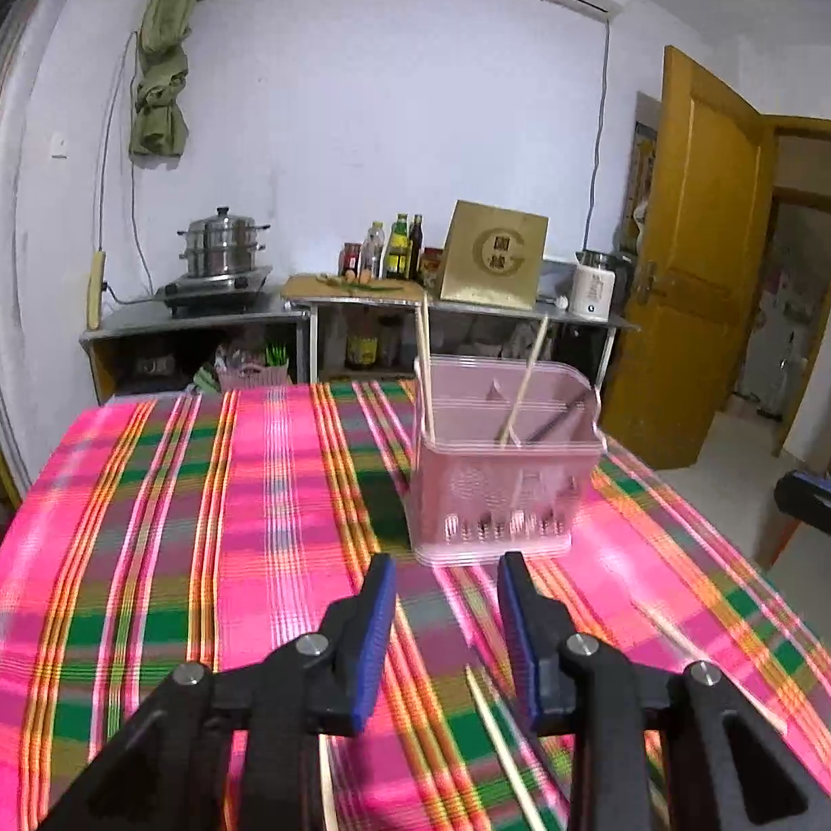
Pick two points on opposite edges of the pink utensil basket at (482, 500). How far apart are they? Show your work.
Physical size ≈ 14.2 cm
Opposite edges: (413, 459), (592, 470)
Apparent size = √((592 - 413)² + (470 - 459)²) = 179 px
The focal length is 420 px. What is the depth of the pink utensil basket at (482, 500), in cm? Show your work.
Depth = focal length · physical size / apparent size = 420 · 14.2 / 179 = 33.3 cm
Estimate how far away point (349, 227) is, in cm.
135.5
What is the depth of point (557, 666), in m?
0.07
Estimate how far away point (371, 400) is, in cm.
58.6
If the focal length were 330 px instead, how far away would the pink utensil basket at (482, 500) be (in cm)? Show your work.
Depth = focal length · physical size / apparent size = 330 · 14.2 / 179 = 26.2 cm
